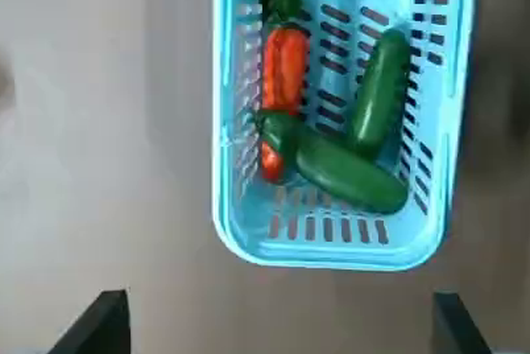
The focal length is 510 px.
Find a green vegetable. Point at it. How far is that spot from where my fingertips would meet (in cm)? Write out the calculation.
Where the fingertips would meet: at (283, 296), depth ≈ 15.6 cm
Green vegetable: at (350, 177), depth ≈ 50.0 cm
Forward = object depth - fingertip depth = 50.0 - 15.6 = 34.4 cm
Right of the fingertips ≈ 4.6 cm
Down from the fingertips ≈ 0.4 cm
Straight-line distance = √(forward² + right² + down²) = √(34.4² + 4.6² + 0.4²) = 34.7 cm
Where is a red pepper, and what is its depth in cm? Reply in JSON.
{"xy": [285, 54], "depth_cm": 51.2}
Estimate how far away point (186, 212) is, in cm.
59.2
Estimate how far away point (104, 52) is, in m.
0.552
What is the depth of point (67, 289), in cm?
61.5
